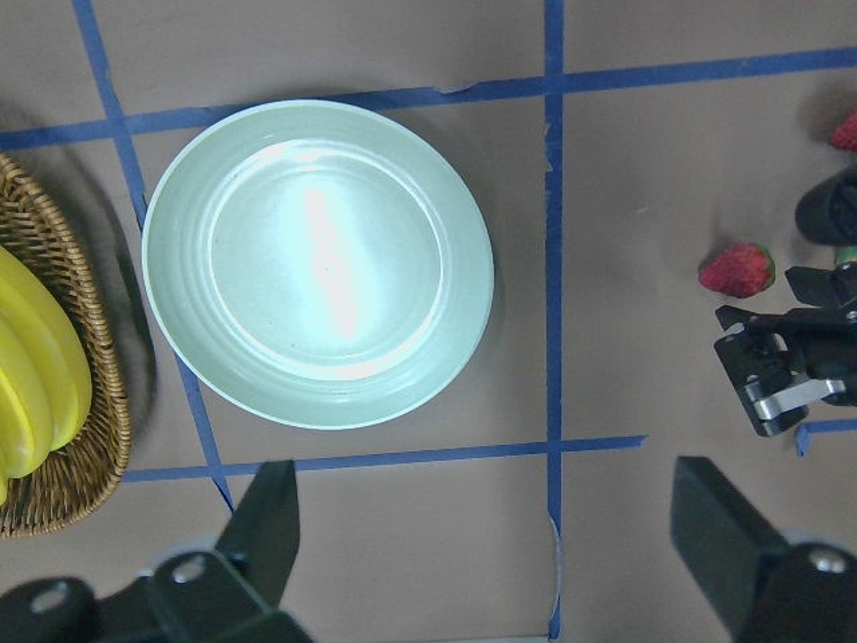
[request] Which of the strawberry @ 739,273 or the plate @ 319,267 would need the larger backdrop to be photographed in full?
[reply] the plate
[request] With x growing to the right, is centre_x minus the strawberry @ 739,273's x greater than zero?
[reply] no
